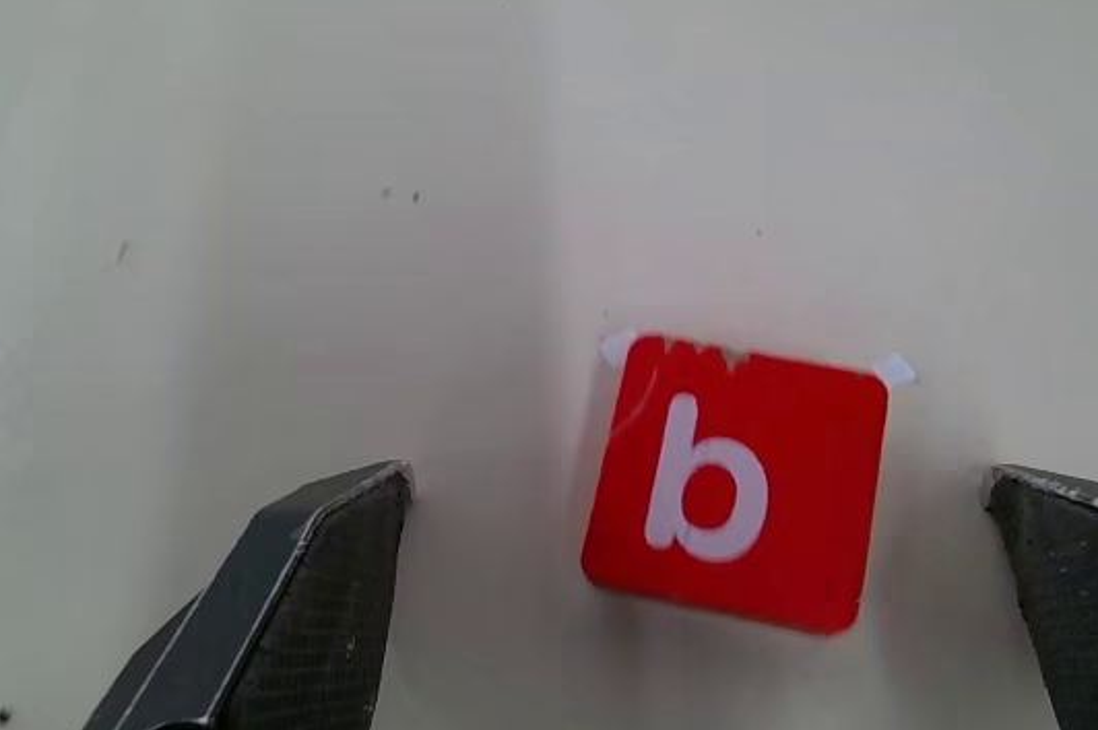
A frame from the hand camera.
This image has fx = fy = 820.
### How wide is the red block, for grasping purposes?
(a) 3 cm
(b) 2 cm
a

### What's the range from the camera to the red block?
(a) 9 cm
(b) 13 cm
a

